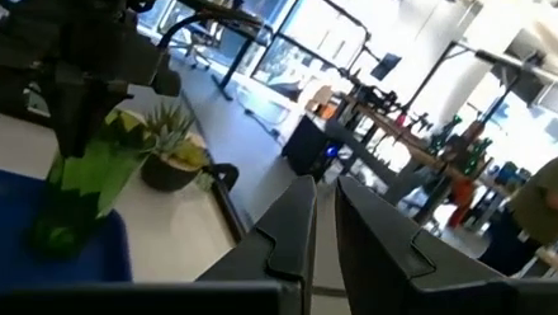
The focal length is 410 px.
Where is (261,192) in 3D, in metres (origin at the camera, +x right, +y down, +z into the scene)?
(-0.122, 0.252, 3.074)

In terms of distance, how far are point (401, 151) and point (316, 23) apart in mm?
2044

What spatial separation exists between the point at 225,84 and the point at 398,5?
2.33 m

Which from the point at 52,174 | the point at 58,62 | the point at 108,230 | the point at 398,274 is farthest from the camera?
the point at 108,230

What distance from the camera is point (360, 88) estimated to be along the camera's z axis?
4191mm

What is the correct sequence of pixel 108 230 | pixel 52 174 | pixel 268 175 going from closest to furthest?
pixel 52 174 < pixel 108 230 < pixel 268 175

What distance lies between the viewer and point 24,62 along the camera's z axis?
0.31 m

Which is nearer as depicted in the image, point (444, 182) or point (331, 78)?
point (444, 182)

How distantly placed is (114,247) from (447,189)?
12.042 feet

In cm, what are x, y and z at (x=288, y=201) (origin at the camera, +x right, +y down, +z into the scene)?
(0.2, 0.9, 8.9)

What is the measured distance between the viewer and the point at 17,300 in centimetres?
3.7

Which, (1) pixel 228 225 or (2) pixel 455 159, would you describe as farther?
(2) pixel 455 159

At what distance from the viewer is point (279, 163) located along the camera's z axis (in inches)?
150.58

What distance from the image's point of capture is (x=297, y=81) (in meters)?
5.12

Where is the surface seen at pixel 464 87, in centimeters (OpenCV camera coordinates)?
(198.8, -75.1, 429.1)

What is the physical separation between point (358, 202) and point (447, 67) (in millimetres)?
4684

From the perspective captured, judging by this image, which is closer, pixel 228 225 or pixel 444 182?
pixel 228 225

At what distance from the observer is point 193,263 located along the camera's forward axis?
57.6 centimetres

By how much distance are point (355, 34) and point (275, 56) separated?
1.04 meters

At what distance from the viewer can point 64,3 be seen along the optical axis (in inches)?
12.86

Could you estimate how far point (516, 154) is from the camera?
4841 millimetres

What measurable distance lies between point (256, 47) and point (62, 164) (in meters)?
4.61

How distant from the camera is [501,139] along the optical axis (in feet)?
15.89
